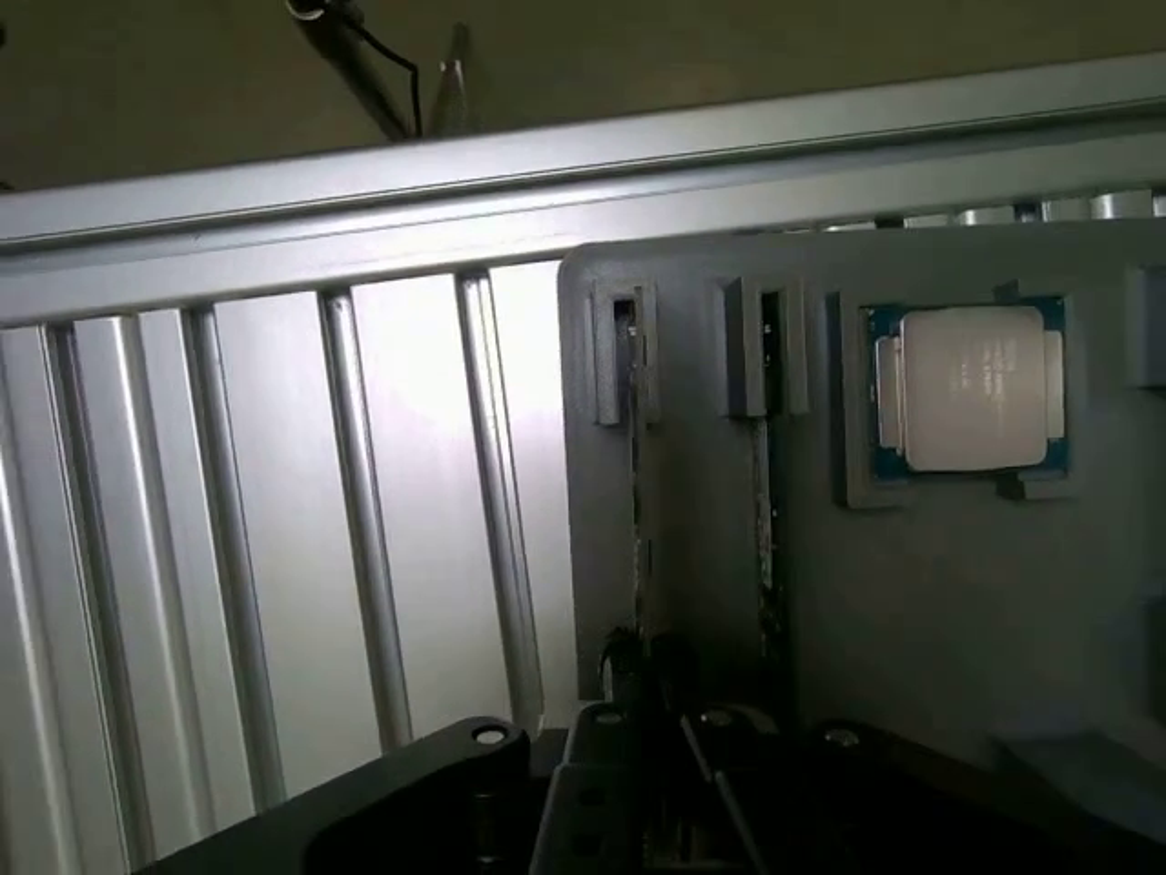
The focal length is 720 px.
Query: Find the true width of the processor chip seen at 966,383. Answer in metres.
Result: 0.049m
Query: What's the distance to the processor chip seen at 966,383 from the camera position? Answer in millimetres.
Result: 179mm
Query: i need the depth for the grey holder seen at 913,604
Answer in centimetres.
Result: 19.5cm
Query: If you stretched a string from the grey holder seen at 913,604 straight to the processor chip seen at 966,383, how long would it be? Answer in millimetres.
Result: 61mm
